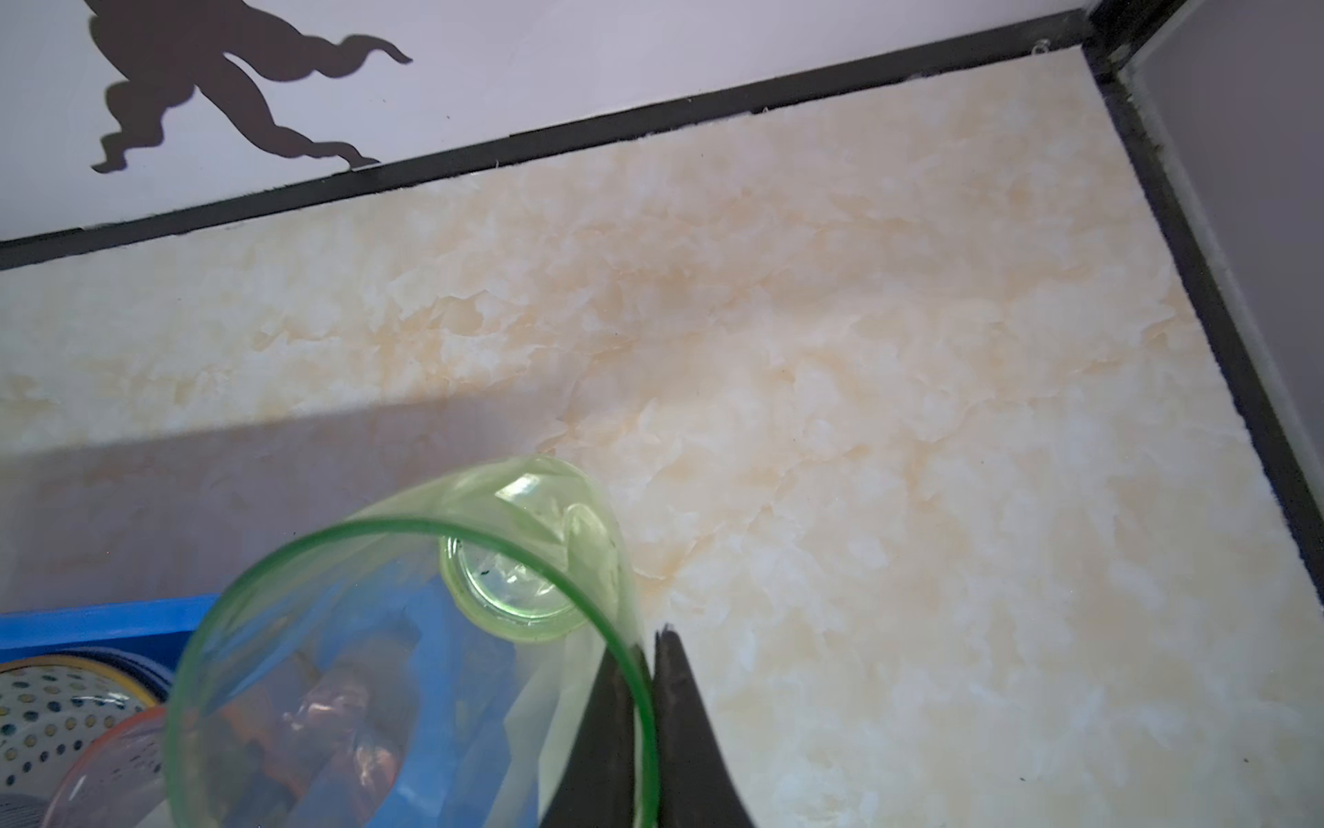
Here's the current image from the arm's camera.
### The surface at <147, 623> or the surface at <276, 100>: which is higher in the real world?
the surface at <147, 623>

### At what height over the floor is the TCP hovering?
around 7 inches

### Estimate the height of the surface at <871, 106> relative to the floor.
around 0 inches

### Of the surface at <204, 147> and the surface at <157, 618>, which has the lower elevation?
the surface at <204, 147>

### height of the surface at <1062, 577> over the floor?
around 0 inches

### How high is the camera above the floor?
around 11 inches

